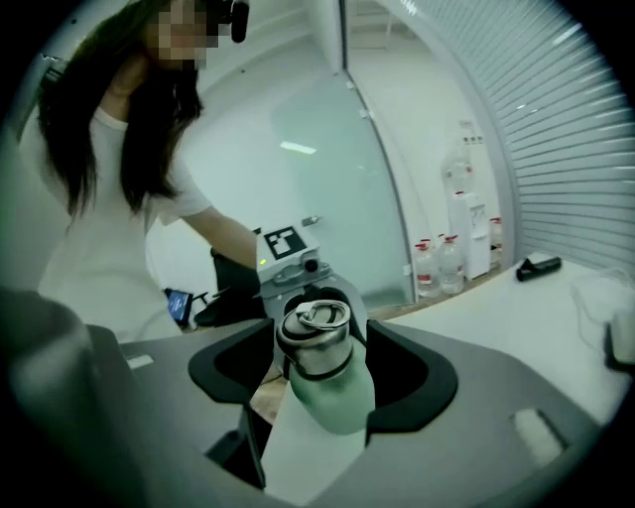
How far does the spot at (195, 248) lie from the point of view of this shot? (Unit: m) It's roughly 1.72 metres from the lens.
Depth reading at the spot at (280, 142)? (Unit: m) I'd estimate 1.29 metres.
Quick one: depth of the spot at (238, 169)? (Unit: m) 1.46 metres from the camera.
Is the separation between the spot at (337, 118) and the camera under 2.2 metres? Return a boolean. True
How far apart are the spot at (337, 118) and the spot at (317, 208) in real space, point to point? (Unit: m) Around 0.85 metres, point to point.
The spot at (343, 266) to the spot at (238, 169), how far? (Unit: m) About 1.55 metres, straight-line.
Depth reading at the spot at (317, 208)? (Unit: m) 1.35 metres, roughly.
Say how far the spot at (311, 118) is from the spot at (280, 142). (Unit: m) approx 0.38 metres
